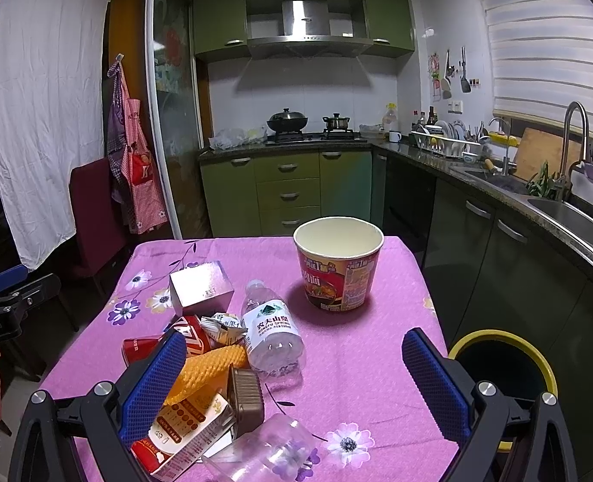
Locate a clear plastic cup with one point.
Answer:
(262,454)

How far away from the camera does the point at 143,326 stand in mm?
367

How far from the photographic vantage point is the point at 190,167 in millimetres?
1686

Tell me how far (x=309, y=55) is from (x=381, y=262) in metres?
2.17

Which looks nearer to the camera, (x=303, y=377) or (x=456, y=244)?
(x=303, y=377)

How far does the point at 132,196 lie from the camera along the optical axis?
3.852 ft

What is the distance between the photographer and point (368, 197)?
6.479 feet

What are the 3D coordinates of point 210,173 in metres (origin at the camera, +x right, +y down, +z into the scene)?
(-0.625, -0.503, 1.824)

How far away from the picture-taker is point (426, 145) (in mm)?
1463

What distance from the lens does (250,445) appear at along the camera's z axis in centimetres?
16.3

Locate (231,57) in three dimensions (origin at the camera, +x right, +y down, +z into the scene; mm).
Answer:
(-536, -1596, 1840)

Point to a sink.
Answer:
(572, 225)

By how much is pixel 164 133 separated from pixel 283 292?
131.2 centimetres

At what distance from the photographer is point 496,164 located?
105.0cm

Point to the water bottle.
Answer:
(271,328)

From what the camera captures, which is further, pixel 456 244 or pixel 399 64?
pixel 399 64

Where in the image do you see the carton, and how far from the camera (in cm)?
(181, 437), 17.8 cm

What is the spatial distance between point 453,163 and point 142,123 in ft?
5.27

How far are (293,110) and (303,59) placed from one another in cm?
49.4

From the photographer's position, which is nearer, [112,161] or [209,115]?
[112,161]

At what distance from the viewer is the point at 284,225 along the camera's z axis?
204.1 cm
